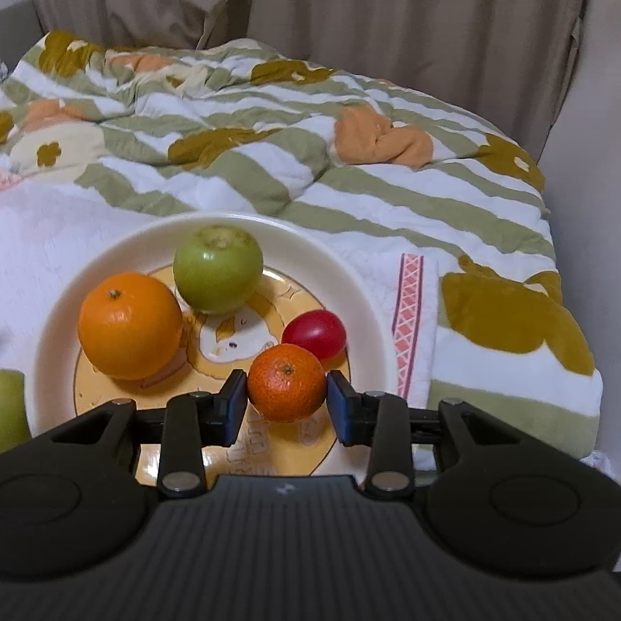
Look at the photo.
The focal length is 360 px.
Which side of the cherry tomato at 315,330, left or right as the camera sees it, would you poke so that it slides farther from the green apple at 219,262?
Left
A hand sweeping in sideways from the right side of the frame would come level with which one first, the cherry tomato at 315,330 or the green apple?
The cherry tomato
